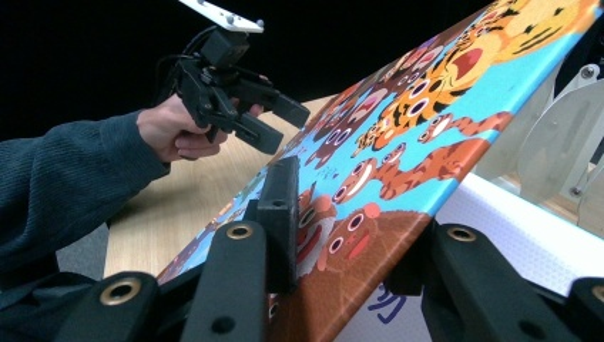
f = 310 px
Estimate the true distance between pixel <175, 218> and pixel <244, 163>.
A: 0.068 m
B: 0.095 m
C: 0.134 m
C
Pixel <32, 177> is how far from the camera?
A: 0.525 m
B: 0.102 m
C: 0.305 m
D: 0.177 m
C
Camera-to-pixel <244, 163> range?
A: 1.211 m
B: 0.474 m
C: 0.758 m
D: 1.936 m
B
What's the z-distance of pixel <175, 218> from the camera?
A: 0.768 m
B: 0.384 m
B
I'd like the distance from the camera to pixel <134, 221>.
A: 0.881 m
B: 0.583 m
C: 0.385 m
C
